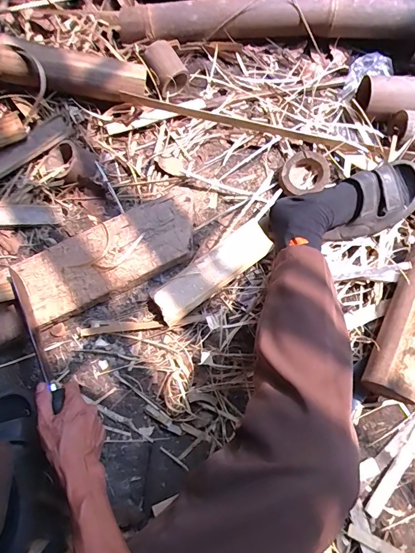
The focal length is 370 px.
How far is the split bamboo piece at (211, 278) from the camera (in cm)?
66.1
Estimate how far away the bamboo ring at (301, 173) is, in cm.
71.3
